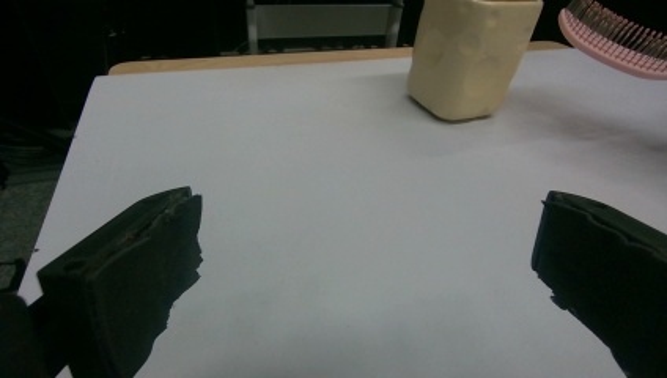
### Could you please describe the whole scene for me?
The view looks across a white tabletop with a wood-coloured far edge, and two dark gripper jaws reach in from the left and right. A beige container stands towards the back, and part of a pink bristled brush shows at the upper right. The background beyond the table is mostly dark.

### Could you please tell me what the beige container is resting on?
A white tabletop.

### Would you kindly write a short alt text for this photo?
A robot gripper's dark jaws open over a mostly empty white table with a couple of items near the far edge.

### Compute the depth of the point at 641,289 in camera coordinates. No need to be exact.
0.06 meters

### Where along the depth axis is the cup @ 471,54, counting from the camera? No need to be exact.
0.30 meters

